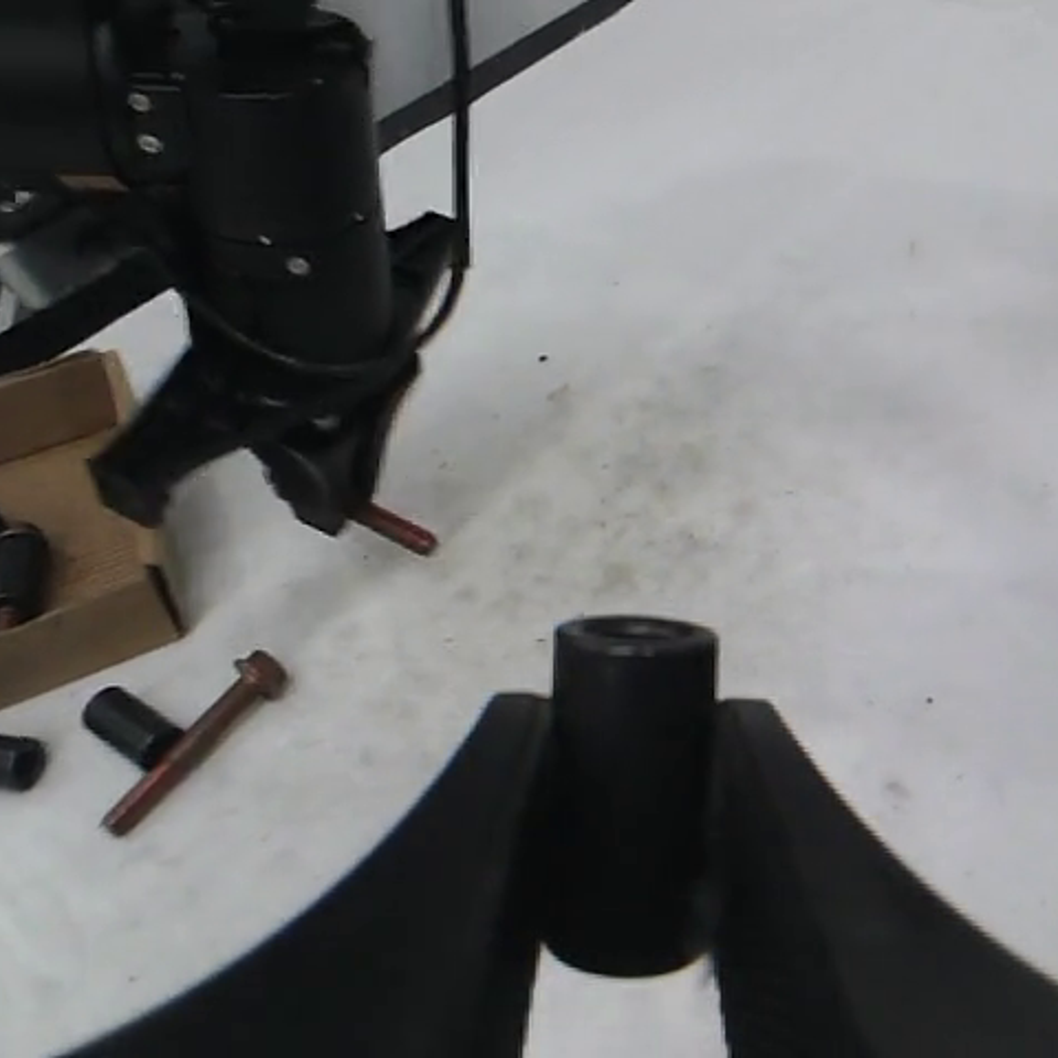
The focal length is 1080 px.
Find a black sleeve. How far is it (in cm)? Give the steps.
Position in the image: (633, 805)
Opposite edges: (619, 978), (636, 619)
Apparent size = √((636 - 619)² + (978 - 619)²) = 359 px
True size ≈ 3.6 cm
Distance from the camera = focal length · true size / apparent size = 1080 · 3.6 / 359 = 10.8 cm
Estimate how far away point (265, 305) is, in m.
0.319
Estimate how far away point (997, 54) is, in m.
0.726
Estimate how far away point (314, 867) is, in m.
0.348
